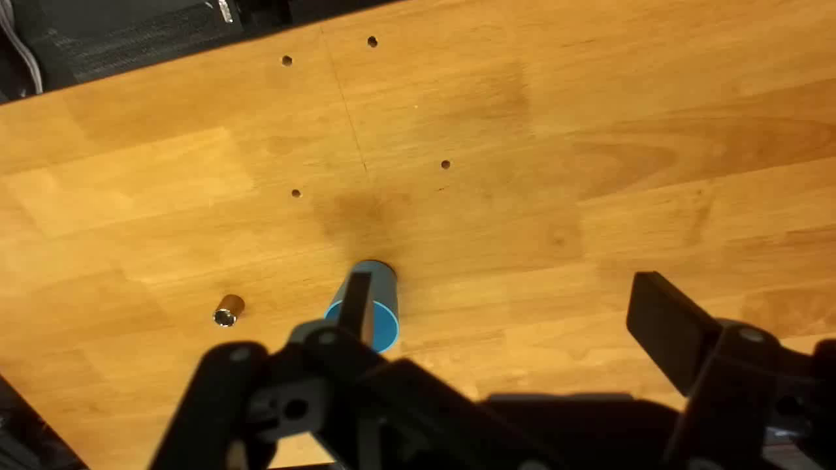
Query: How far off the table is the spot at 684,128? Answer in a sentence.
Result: Measured up from the table, the spot at 684,128 is at 0.0 cm.
